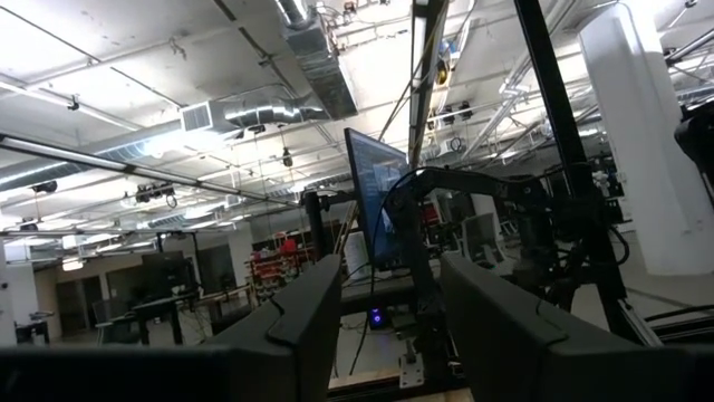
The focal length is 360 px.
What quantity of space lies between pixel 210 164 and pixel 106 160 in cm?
160.5

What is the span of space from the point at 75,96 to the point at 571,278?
4.409 metres

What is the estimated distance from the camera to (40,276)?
539.0 cm

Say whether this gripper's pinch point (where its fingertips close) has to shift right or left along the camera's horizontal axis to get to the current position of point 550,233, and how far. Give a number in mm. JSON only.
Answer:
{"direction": "right", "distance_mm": 340}

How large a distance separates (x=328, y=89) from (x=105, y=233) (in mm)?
4483

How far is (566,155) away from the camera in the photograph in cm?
72.3

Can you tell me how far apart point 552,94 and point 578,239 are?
29.9cm

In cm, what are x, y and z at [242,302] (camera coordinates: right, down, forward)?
(-179.9, 149.0, 550.6)

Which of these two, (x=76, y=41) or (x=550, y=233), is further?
(x=76, y=41)

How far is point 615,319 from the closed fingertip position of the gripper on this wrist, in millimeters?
781

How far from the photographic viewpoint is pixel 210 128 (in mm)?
3989

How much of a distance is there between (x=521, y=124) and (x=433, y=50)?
11.847 feet

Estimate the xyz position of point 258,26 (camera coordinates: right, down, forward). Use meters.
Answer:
(-0.896, -1.562, 3.150)

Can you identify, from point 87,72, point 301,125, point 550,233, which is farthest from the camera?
point 301,125

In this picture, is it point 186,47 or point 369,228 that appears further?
point 186,47

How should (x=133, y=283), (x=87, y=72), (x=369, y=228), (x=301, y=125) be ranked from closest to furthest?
1. (x=369, y=228)
2. (x=87, y=72)
3. (x=133, y=283)
4. (x=301, y=125)

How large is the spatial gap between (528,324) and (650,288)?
4.557 meters

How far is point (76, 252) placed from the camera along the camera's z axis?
5533mm

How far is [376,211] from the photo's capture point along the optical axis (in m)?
1.169

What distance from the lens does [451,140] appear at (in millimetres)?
5613

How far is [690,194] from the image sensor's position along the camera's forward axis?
331.0 cm

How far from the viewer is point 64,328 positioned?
5.269 meters

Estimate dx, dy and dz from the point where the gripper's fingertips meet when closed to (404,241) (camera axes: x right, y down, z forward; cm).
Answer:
(8.2, 5.8, 64.5)

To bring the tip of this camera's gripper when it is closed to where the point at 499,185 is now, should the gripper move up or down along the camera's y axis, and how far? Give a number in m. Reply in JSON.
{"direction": "up", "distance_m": 0.055}

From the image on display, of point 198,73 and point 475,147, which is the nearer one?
point 198,73

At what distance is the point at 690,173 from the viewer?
3295mm

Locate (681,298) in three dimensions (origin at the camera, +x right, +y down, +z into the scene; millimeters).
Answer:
(2793, 820, 3112)
